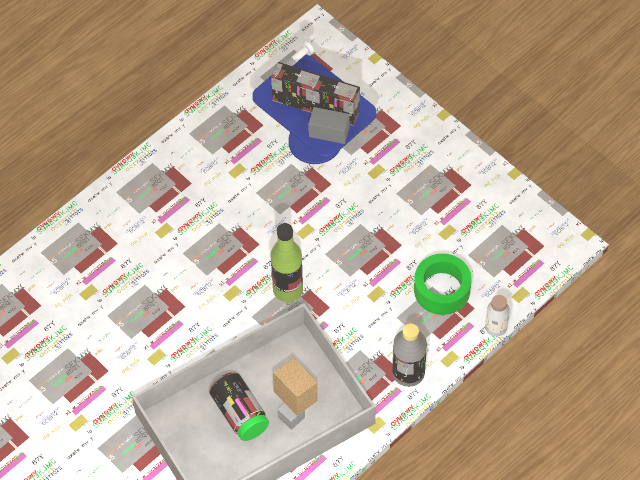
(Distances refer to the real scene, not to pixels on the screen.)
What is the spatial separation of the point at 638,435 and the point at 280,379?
49.95 inches

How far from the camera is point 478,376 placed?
16.437 ft

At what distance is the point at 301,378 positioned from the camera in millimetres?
3976

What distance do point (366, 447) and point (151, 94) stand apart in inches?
66.05

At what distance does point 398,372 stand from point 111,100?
1643 mm

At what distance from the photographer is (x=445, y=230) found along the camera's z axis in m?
4.260

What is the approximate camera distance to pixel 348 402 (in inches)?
160.17

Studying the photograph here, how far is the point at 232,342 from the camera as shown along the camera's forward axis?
13.305 ft

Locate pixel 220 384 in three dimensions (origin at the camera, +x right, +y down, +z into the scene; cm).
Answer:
(-18.9, 27.4, 401.8)

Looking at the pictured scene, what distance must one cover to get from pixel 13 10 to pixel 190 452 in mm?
1923

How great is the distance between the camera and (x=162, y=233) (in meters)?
4.265

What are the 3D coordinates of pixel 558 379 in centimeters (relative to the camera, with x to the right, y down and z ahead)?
(56.3, 32.9, 500.3)

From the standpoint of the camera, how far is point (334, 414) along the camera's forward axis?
4.056 meters

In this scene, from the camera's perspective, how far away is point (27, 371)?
4113 millimetres

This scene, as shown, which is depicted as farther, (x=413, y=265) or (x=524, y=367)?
(x=524, y=367)

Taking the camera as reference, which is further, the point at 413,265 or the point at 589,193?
the point at 589,193

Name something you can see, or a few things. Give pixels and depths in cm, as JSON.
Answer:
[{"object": "bottle", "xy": [409, 356], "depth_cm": 398.0}, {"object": "block", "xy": [329, 125], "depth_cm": 416.2}]

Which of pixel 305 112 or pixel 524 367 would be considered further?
pixel 524 367
